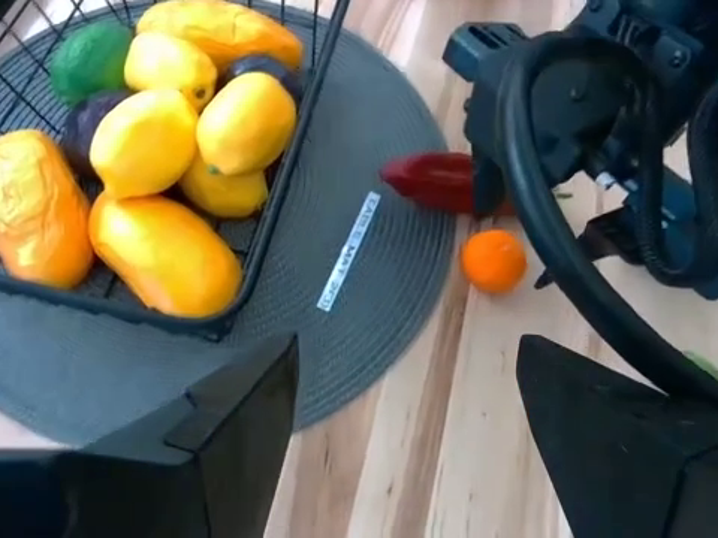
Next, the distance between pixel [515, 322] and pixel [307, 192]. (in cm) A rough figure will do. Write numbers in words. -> seventeen centimetres
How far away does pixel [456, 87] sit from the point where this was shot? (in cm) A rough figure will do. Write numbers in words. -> forty-one centimetres
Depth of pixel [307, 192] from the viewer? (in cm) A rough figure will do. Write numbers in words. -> thirty-five centimetres
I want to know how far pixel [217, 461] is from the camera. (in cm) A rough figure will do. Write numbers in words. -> six centimetres
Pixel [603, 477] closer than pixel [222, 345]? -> yes
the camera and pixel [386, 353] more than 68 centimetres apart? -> no
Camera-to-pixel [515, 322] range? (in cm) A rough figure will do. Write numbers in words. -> thirty-three centimetres
